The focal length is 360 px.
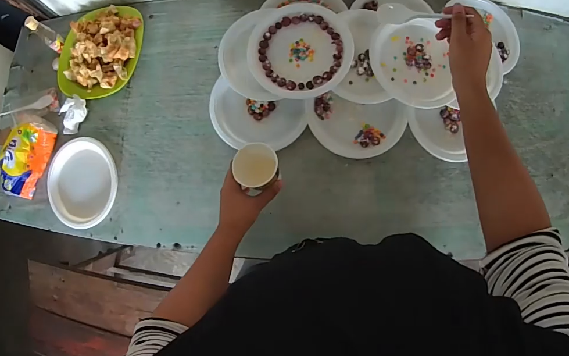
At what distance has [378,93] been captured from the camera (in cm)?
68.1

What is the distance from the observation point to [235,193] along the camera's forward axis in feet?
1.954

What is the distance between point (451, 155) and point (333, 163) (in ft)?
0.826

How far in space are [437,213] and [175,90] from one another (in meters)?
0.621

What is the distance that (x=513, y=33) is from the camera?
683 mm

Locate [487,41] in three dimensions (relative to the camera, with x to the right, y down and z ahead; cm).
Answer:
(27.2, -17.3, 39.3)

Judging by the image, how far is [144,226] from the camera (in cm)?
72.7

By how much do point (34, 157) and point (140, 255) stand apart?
0.876m

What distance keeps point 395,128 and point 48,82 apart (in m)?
0.906

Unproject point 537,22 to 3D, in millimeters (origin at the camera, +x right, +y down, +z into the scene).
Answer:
(673, -386, 697)

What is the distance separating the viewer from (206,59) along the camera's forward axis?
2.468ft

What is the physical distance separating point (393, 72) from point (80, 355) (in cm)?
120.0

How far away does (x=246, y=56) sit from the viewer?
0.694 meters

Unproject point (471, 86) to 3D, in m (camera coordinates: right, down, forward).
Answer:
(0.239, -0.111, 0.400)

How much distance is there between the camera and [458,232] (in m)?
0.673

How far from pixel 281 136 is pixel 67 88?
547mm

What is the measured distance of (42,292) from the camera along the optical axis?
38.42 inches

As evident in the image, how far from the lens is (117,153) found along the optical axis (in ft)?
2.450
